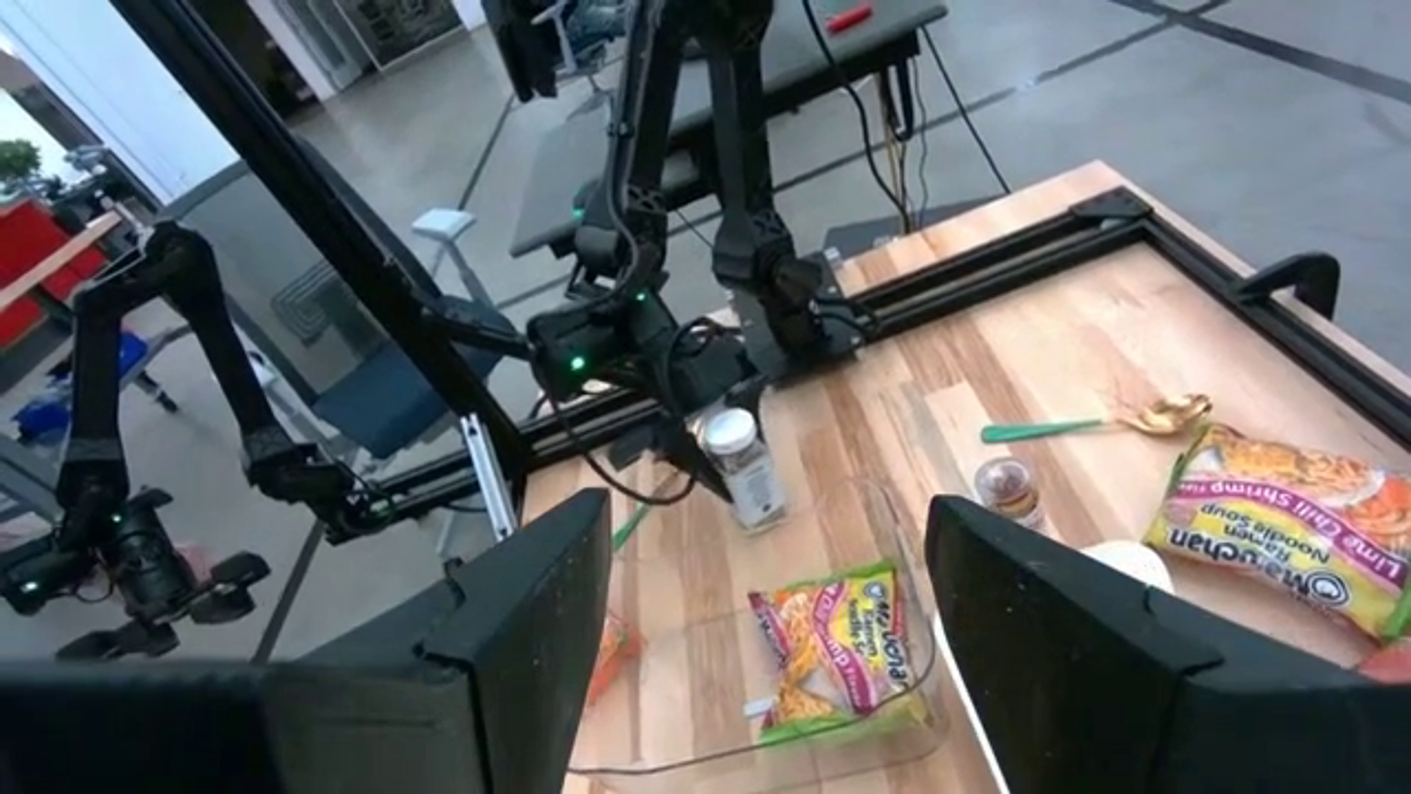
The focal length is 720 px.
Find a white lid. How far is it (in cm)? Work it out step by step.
Location: (733, 428)
Endpoints: (704, 445), (752, 421)
Size in the image = √((752 − 704)² + (445 − 421)²) = 54 px
Physical size ≈ 4.5 cm
Distance = focal length × physical size / size in the image = 720 × 4.5 / 54 = 60.0 cm
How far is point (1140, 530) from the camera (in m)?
0.520
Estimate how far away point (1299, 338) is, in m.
0.570
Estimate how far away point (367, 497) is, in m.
0.910
